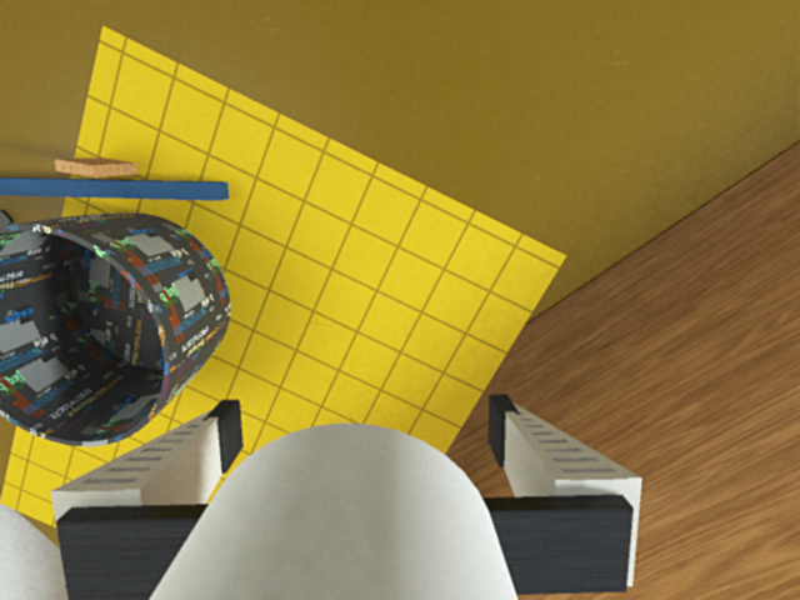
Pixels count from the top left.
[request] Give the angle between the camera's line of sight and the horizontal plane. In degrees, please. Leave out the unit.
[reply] 71
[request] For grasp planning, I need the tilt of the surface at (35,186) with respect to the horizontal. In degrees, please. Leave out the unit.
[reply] 0
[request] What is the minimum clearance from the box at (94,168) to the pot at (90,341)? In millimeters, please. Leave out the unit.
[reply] 30
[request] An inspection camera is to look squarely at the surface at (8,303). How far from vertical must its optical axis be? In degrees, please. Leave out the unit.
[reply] 87
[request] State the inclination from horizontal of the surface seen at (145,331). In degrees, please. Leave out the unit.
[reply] 0
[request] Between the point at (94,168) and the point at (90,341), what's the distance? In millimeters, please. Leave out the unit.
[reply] 193
